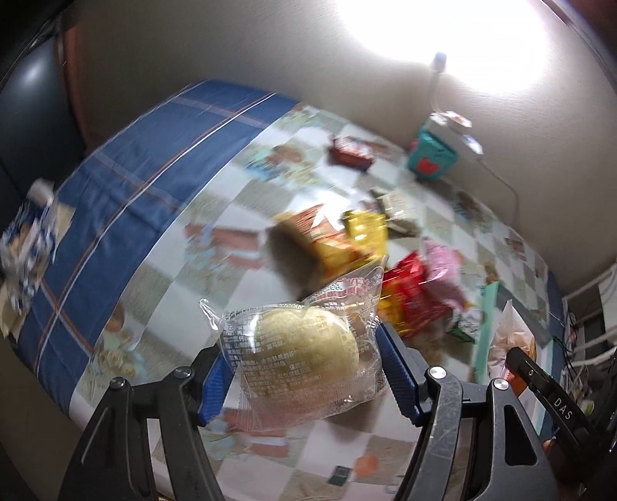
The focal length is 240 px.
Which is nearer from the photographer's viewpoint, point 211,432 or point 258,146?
point 211,432

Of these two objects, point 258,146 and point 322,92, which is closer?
point 258,146

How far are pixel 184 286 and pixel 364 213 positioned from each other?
23.3 cm

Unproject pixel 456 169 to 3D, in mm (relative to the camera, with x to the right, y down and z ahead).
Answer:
(330, -211, 417)

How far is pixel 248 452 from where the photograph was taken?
16.6 cm

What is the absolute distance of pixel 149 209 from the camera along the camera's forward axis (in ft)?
0.82

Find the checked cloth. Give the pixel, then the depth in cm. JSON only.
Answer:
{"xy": [162, 285], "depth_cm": 21.8}

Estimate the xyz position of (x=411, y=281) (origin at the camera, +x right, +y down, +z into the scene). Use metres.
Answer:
(0.119, 0.019, 0.252)

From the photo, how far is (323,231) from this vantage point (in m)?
0.25

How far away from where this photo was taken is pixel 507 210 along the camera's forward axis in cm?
41.5

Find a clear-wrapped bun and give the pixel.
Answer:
(304, 354)

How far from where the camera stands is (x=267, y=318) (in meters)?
0.10

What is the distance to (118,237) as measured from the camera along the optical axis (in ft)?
0.74

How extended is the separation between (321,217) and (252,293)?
0.362 ft

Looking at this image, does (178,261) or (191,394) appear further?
(178,261)

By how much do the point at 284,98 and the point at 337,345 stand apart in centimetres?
52.9

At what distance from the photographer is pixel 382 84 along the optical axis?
1.122 ft

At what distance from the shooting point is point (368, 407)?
0.21 metres

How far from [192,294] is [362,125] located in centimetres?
45.8
